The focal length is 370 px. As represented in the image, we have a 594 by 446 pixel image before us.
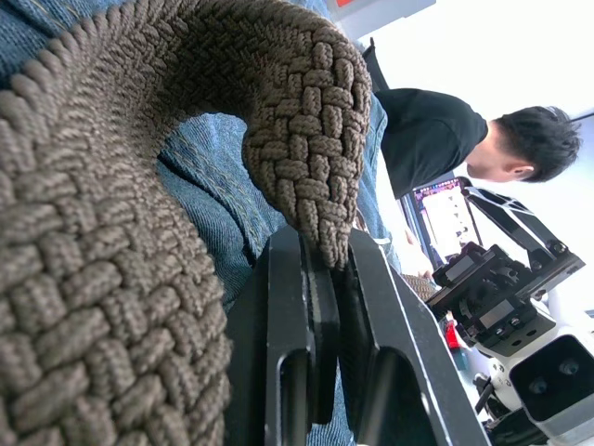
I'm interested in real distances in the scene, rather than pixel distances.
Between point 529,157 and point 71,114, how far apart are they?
1.14 meters

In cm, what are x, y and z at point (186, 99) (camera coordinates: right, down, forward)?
(-2.8, -3.1, 9.5)

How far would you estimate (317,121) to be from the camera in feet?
0.23

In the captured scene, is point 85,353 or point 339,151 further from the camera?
point 339,151

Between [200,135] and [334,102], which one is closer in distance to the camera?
[334,102]

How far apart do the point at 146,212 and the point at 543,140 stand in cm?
115.2

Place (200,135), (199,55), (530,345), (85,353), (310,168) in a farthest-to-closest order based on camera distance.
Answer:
(530,345)
(200,135)
(199,55)
(310,168)
(85,353)

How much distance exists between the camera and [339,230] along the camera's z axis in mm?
69

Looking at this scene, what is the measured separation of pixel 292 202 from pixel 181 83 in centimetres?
4.7

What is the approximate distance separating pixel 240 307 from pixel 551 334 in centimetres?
18.7

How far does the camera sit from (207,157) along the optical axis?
0.392 ft

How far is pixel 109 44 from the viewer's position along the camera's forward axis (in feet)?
0.25

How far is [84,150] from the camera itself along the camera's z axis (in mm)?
60

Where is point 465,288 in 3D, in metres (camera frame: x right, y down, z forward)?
(0.102, 0.041, 0.217)

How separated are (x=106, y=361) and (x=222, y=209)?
0.07 metres

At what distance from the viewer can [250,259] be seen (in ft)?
0.39

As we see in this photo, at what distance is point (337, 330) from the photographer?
6.2 cm

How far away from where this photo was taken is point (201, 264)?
63mm

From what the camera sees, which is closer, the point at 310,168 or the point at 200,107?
the point at 310,168

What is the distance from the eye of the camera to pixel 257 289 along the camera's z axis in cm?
6.5

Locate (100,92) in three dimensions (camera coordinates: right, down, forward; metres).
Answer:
(-0.038, -0.025, 0.072)

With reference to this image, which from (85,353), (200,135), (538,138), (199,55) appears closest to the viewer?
(85,353)

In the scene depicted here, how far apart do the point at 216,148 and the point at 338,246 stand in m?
0.07
